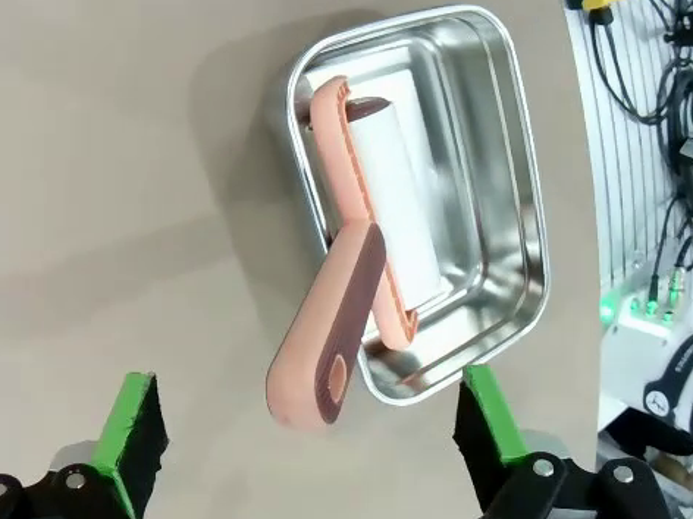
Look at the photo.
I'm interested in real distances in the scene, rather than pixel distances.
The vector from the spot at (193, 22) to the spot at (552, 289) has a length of 12.3 in.
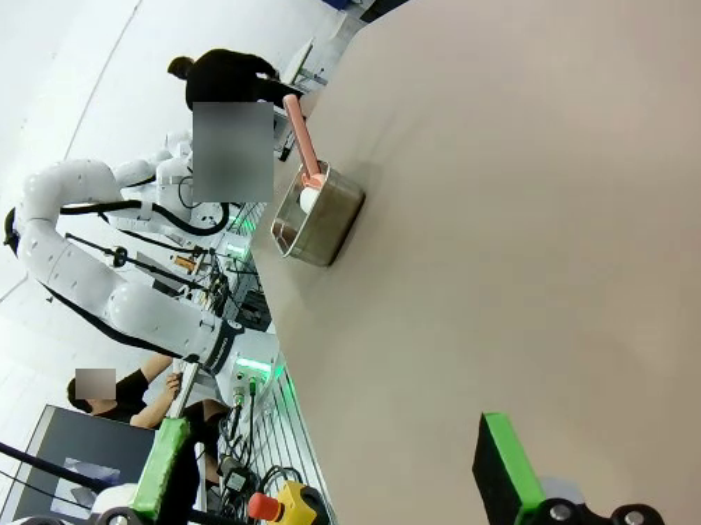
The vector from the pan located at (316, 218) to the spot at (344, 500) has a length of 12.7 in.
